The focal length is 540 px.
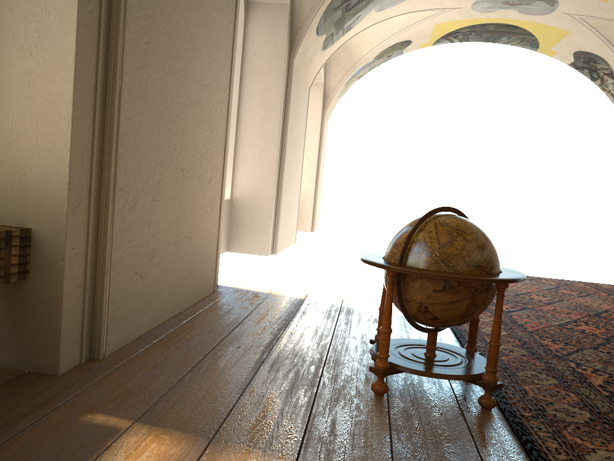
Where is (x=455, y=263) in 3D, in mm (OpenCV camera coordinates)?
(1059, 238, 3899)

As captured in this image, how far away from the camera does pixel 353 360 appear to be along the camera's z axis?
15.9ft

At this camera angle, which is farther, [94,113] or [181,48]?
[181,48]

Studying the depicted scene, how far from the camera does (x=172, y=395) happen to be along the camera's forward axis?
12.1 ft

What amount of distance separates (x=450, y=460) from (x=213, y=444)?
4.46ft

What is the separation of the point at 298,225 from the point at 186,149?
45.3ft

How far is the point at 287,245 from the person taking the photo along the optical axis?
44.8ft

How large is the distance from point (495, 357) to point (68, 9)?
381cm

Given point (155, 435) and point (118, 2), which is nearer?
point (155, 435)

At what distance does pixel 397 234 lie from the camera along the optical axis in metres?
4.27

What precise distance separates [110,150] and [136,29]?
3.33ft

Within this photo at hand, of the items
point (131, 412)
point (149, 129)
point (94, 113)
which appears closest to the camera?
point (131, 412)

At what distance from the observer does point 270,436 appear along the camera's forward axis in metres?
3.20

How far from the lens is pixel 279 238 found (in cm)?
1233

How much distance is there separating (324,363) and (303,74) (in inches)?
392

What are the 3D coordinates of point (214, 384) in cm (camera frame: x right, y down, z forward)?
(-67, 112, 396)

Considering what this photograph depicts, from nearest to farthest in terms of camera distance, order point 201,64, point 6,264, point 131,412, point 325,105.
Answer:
point 131,412 → point 6,264 → point 201,64 → point 325,105

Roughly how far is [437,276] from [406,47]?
17627mm

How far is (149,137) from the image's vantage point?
4798 mm

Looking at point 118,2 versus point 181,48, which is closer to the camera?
point 118,2

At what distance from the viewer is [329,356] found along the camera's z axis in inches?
194

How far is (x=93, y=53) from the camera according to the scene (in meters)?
3.92

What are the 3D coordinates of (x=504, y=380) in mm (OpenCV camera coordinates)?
(1677, 1270, 4618)
